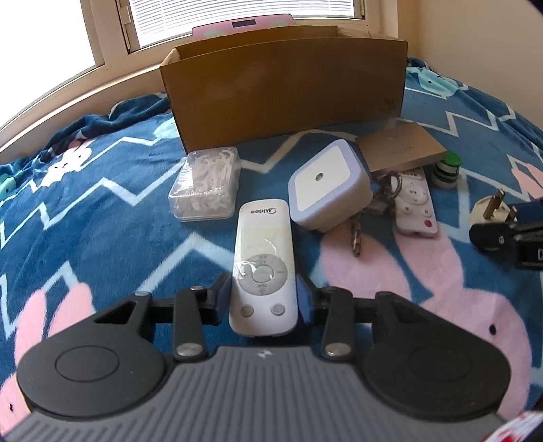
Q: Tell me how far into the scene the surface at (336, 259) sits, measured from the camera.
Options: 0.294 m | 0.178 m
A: 0.178 m
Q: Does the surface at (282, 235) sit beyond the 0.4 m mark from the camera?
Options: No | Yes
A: No
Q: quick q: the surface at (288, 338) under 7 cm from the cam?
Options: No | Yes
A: No
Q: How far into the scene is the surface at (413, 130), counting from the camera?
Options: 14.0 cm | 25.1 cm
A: 25.1 cm
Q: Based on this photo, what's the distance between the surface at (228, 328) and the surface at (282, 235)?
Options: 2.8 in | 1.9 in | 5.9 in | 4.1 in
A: 2.8 in
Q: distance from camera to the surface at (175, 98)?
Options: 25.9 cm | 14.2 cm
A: 25.9 cm
